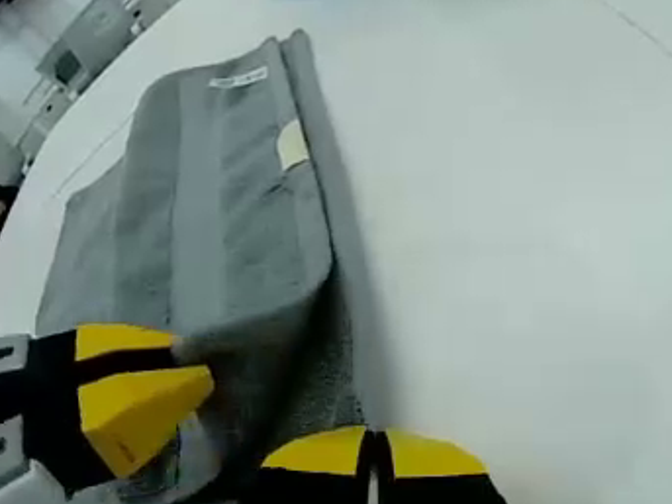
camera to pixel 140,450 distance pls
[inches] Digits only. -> 4.3
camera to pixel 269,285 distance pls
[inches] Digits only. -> 7.3
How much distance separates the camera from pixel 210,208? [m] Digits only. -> 0.245
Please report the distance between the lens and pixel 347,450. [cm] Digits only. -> 9.2
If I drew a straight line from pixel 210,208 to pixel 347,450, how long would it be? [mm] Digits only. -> 187
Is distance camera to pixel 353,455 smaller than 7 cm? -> no
